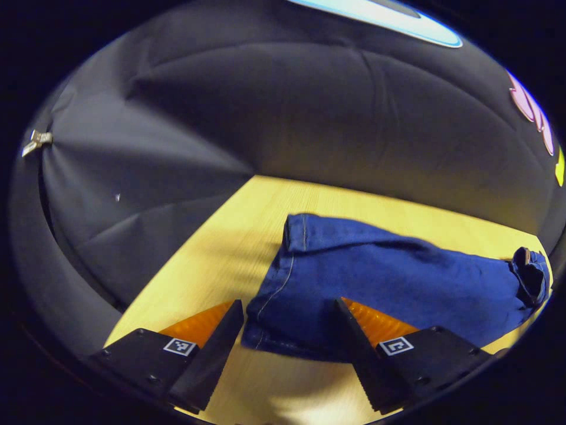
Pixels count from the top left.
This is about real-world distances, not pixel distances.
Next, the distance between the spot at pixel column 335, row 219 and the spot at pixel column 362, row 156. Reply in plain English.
The segment joining the spot at pixel column 335, row 219 and the spot at pixel column 362, row 156 has a length of 177 millimeters.
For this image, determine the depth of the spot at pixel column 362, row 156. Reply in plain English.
In camera coordinates, the spot at pixel column 362, row 156 has a depth of 281 millimeters.
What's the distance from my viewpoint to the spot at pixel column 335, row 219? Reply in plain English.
Seen from the camera, the spot at pixel column 335, row 219 lies at a depth of 172 millimeters.
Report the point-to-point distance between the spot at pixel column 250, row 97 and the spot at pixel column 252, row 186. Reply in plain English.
The distance of the spot at pixel column 250, row 97 from the spot at pixel column 252, row 186 is about 194 millimeters.
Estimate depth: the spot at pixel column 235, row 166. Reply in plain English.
The spot at pixel column 235, row 166 has a depth from the camera of 366 millimeters.
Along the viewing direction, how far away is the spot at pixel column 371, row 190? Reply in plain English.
The distance from the camera to the spot at pixel column 371, row 190 is 344 millimeters.
